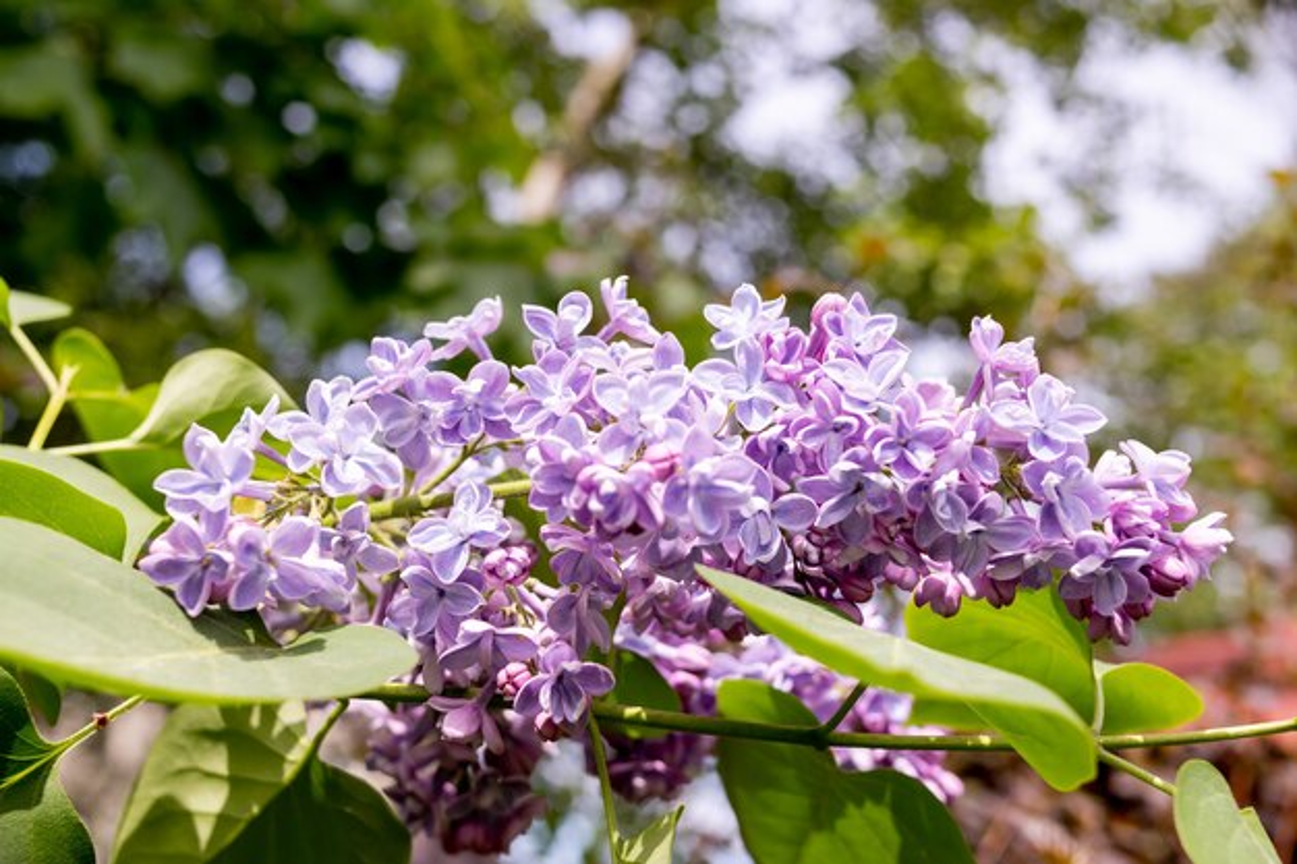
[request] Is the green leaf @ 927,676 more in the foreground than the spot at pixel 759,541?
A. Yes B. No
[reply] A.
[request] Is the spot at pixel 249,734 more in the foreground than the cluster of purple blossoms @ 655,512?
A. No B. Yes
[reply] A.
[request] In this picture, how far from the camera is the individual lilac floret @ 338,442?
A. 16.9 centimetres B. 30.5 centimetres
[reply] B.
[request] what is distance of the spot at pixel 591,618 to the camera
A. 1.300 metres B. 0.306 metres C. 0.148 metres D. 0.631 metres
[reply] B.
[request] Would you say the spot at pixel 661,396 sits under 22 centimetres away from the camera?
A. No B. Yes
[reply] A.
